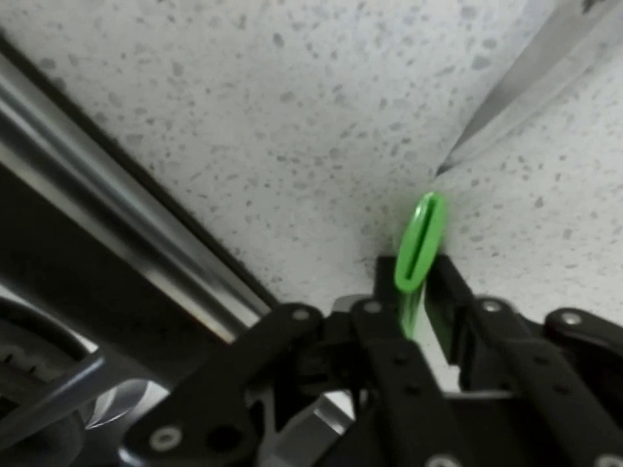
Comparing the knife near (511, 90) and the surface at (252, 443), the smaller distance from the camera belongs to the surface at (252, 443).
The range from the camera to the speckled desk near (265, 123) is 132 mm.
The straight-line distance between the cover near (411, 246) and the knife near (511, 90) is 53 mm.
